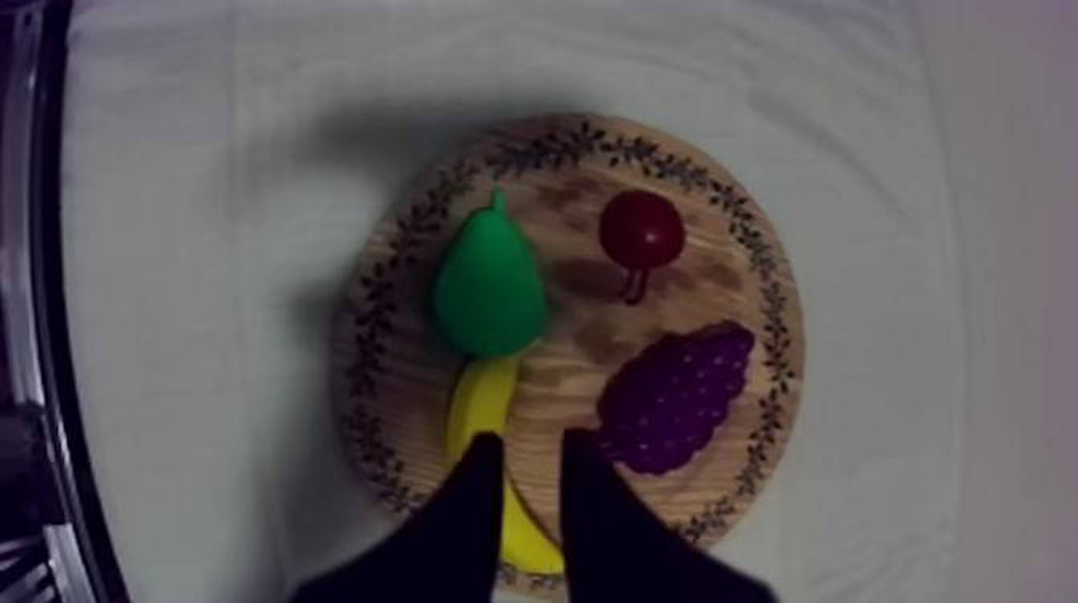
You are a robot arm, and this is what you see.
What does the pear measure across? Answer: 60mm.
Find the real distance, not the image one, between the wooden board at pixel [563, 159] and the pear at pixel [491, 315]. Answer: 111mm.
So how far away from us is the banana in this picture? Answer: 339mm.
